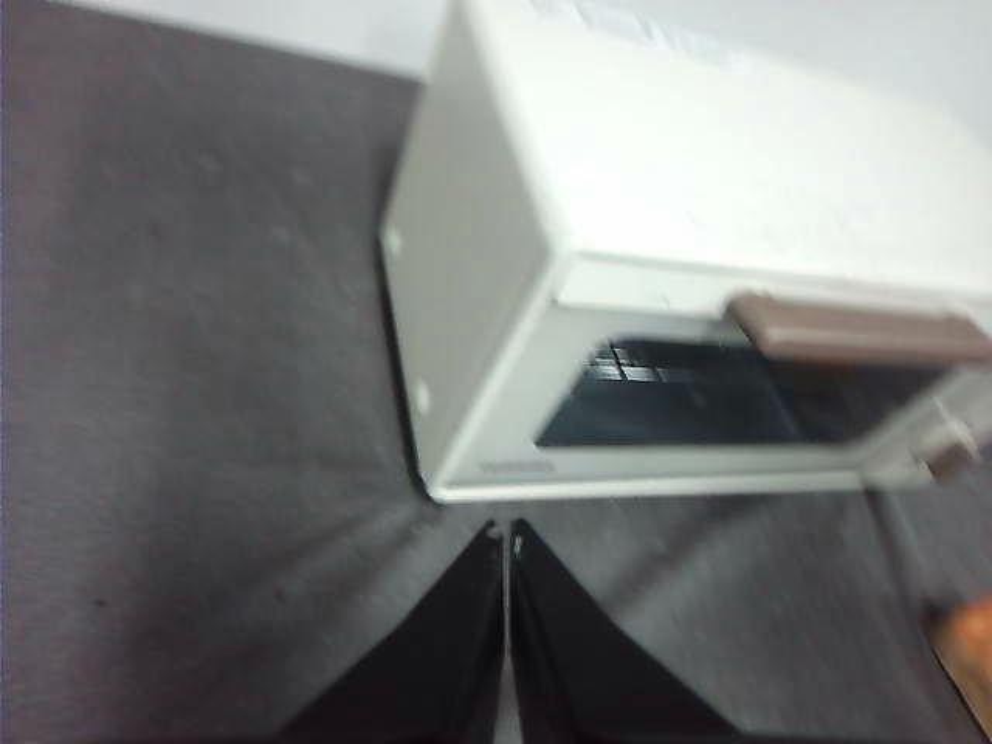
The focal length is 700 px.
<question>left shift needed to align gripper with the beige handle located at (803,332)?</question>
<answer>No.</answer>
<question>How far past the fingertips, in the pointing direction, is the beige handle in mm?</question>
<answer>150 mm.</answer>
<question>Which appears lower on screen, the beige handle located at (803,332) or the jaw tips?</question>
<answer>The jaw tips.</answer>
